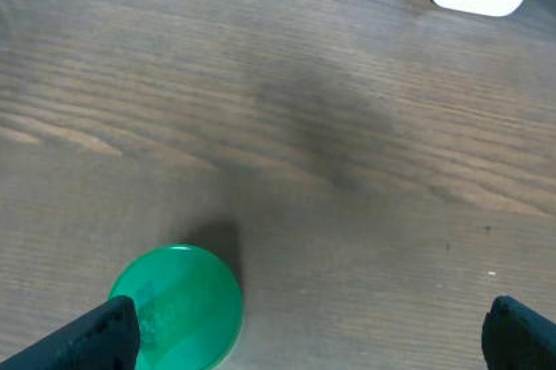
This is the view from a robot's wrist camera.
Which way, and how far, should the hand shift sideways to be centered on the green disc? left 6.2 centimeters
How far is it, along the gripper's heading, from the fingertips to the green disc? 9.4 centimeters
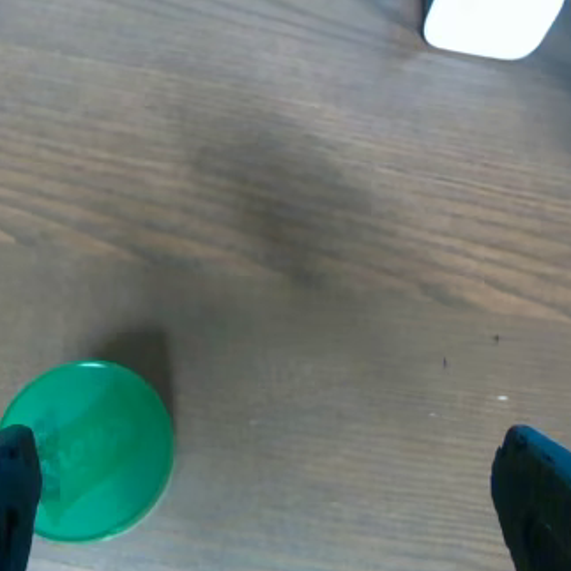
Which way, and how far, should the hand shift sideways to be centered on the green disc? left 6.3 centimeters
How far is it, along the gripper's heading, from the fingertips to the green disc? 9.5 centimeters
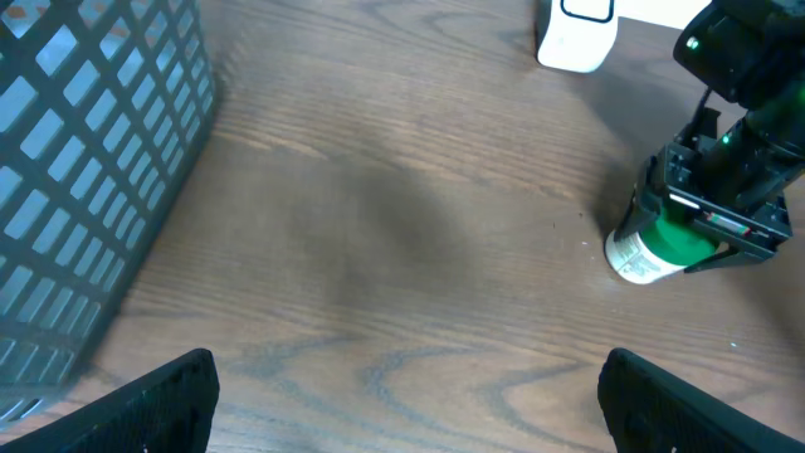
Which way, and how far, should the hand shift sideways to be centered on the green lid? right 23.9 centimeters
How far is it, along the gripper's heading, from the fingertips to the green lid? 24.7 centimeters
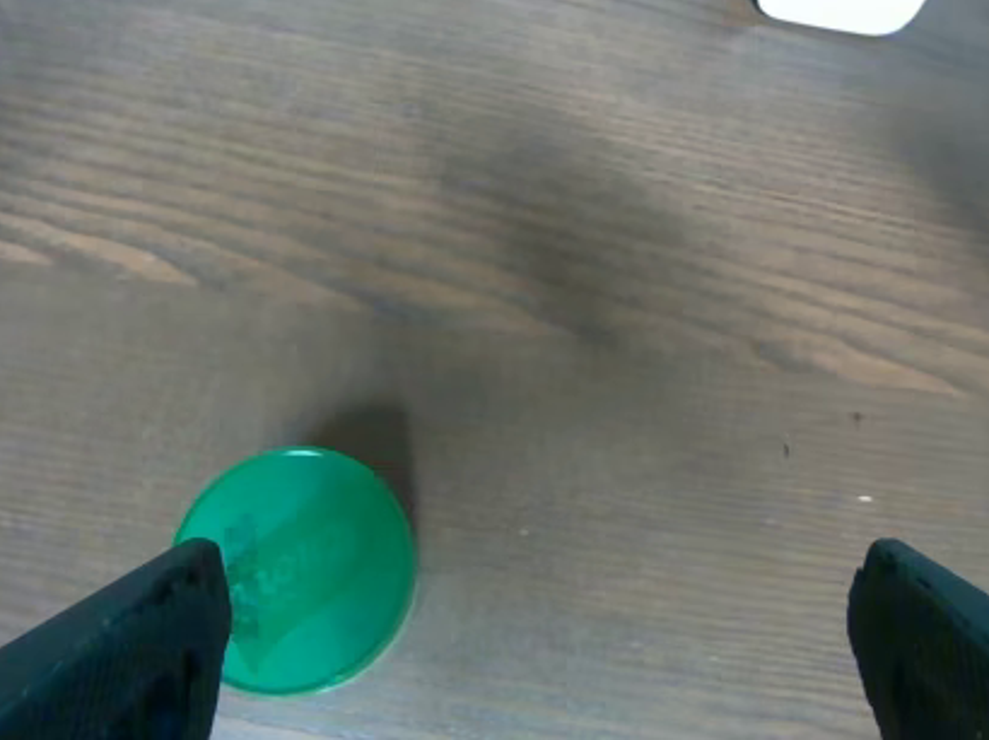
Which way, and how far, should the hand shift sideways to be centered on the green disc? left 6.3 centimeters
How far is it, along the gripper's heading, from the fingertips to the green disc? 9.6 centimeters
